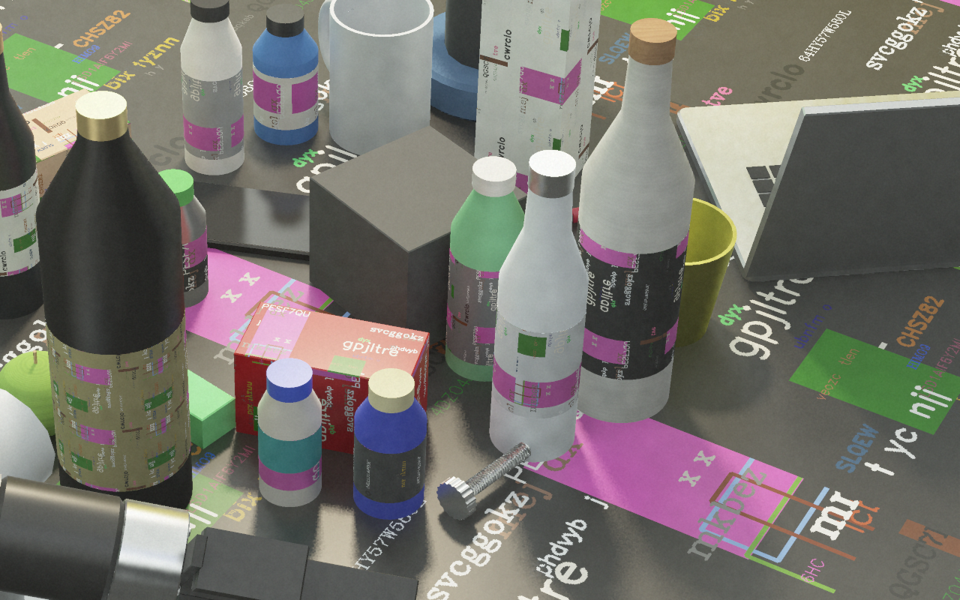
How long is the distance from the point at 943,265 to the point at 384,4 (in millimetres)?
495

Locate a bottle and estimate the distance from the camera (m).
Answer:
(115,315), 1.433 m

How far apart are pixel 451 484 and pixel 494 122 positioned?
1.270 feet

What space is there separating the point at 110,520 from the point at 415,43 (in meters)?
0.723

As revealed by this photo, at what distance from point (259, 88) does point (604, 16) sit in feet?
1.190

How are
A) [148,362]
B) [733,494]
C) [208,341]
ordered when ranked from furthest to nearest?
[208,341] > [733,494] > [148,362]

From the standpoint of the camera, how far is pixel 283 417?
1.531 meters

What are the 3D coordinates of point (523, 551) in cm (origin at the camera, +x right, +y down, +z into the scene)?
(2.9, 16.7, 155.2)

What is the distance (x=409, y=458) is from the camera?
1542 mm

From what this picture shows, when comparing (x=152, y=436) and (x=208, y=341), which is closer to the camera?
(x=152, y=436)

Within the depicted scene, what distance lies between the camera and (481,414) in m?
1.659

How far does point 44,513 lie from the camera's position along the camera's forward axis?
1206mm

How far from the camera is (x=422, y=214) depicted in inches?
66.12

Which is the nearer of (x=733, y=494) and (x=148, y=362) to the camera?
(x=148, y=362)

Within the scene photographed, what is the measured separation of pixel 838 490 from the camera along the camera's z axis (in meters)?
1.613

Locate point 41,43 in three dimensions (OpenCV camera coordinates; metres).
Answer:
(-0.377, -0.220, 2.016)

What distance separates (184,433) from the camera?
153.4 centimetres

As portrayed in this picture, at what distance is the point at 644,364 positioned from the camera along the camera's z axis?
5.341 ft

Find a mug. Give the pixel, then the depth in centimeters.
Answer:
[376, 69], 185.1 centimeters
